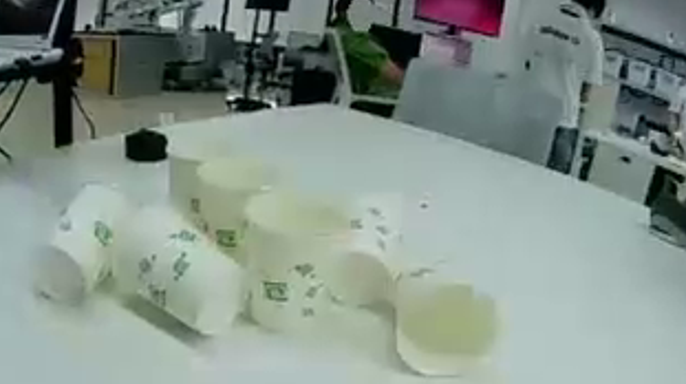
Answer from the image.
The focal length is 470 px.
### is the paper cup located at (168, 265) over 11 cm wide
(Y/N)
N

